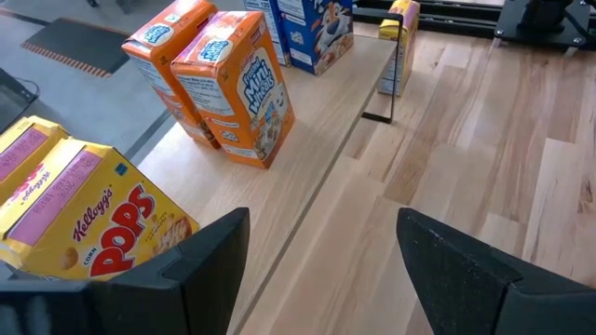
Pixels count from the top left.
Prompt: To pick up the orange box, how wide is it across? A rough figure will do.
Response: 8 centimetres

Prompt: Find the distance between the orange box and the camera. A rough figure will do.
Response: 22 centimetres

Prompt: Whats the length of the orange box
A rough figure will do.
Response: 13 centimetres

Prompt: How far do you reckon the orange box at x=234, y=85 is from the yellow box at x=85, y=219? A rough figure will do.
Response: 13 centimetres

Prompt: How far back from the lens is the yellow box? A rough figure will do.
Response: 18 centimetres

